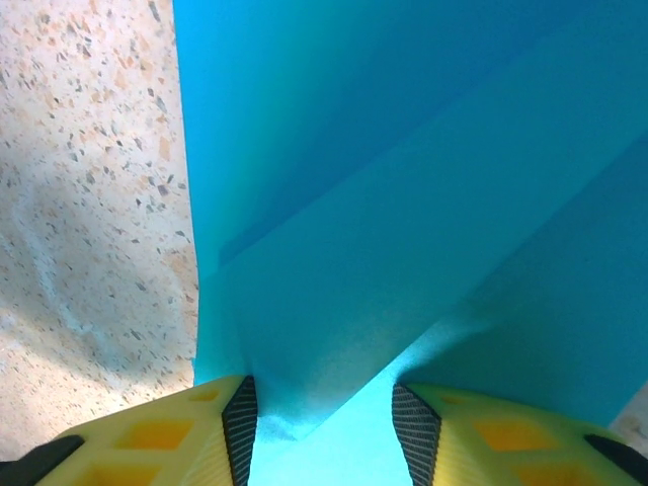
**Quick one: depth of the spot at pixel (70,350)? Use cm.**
Around 17.8 cm.

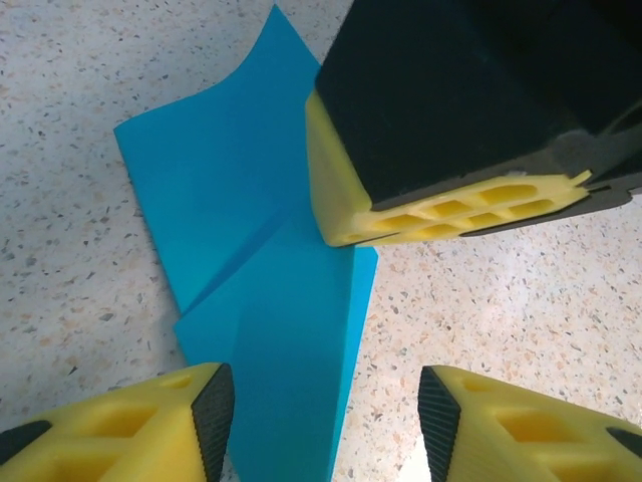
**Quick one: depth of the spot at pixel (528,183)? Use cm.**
Around 6.8 cm.

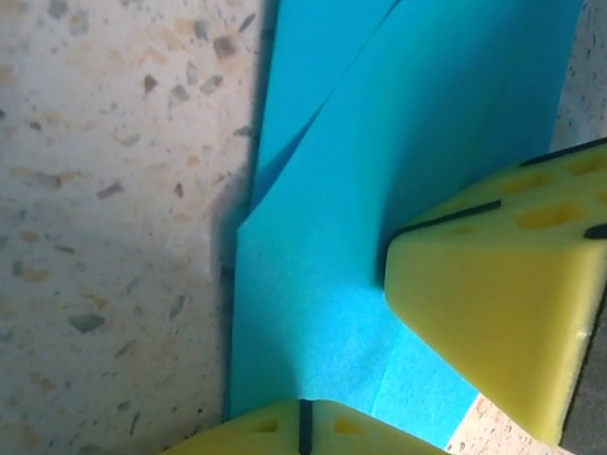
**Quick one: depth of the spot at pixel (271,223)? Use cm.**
Around 7.8 cm.

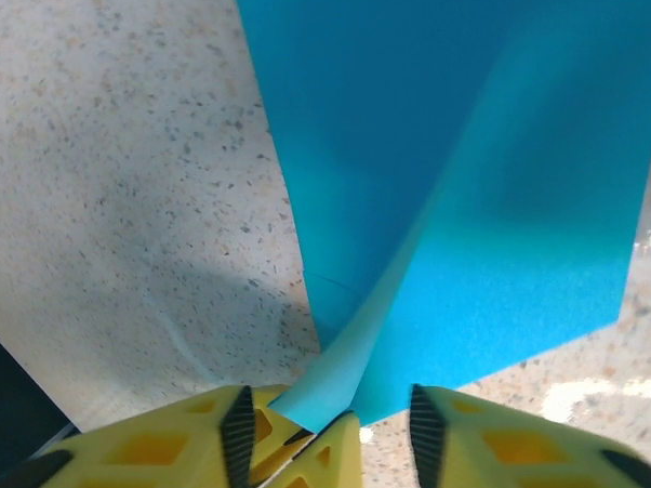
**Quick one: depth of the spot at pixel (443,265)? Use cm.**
Around 12.1 cm.

